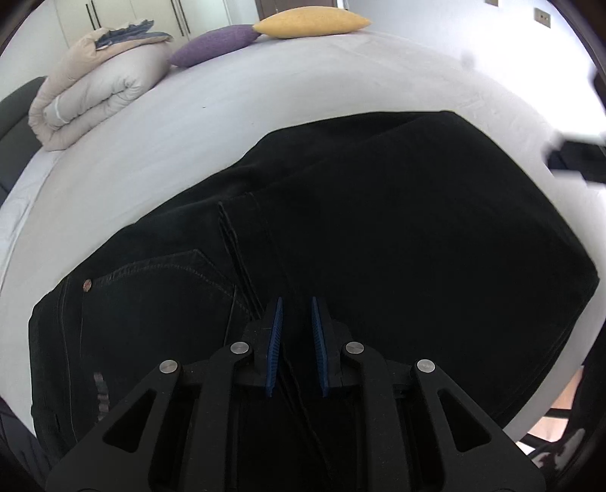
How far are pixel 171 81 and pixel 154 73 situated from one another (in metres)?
0.116

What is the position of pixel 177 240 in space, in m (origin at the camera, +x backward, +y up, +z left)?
(-0.157, 0.005, 0.090)

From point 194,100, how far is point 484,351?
0.603 m

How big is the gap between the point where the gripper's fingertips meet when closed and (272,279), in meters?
0.023

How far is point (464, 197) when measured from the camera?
142 mm

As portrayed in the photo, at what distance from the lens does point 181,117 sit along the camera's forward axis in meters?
0.365

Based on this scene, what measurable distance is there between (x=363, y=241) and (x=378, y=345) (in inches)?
2.40

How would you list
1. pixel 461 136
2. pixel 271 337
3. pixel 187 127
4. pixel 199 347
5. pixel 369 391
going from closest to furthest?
pixel 369 391, pixel 271 337, pixel 199 347, pixel 461 136, pixel 187 127

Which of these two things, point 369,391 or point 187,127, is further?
point 187,127

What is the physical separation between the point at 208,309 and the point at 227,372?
79 mm

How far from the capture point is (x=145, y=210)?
232mm

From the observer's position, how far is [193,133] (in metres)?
0.309

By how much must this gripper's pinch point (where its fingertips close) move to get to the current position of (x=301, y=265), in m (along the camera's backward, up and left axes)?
(-0.003, 0.025, -0.001)

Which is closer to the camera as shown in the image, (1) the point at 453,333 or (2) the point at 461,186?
(1) the point at 453,333

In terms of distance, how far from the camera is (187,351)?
0.123 metres

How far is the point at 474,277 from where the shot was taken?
0.116 metres

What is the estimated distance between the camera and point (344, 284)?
0.126 metres

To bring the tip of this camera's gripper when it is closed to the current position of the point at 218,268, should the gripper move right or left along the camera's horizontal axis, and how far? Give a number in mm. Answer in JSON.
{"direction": "left", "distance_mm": 52}

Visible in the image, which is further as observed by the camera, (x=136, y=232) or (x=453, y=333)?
(x=136, y=232)

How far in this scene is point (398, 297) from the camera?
119mm

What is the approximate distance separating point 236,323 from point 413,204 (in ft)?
0.444

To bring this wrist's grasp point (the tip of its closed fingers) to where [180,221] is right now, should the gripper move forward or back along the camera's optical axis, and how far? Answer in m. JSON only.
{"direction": "forward", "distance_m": 0.031}

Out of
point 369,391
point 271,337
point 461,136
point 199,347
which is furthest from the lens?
point 461,136

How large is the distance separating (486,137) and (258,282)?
0.265 metres

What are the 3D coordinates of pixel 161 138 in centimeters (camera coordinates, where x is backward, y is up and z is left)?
(-33.0, 19.3, 24.5)

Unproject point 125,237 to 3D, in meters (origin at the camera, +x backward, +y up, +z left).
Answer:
(-0.169, 0.010, 0.156)

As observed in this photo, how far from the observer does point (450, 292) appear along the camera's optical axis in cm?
11.5
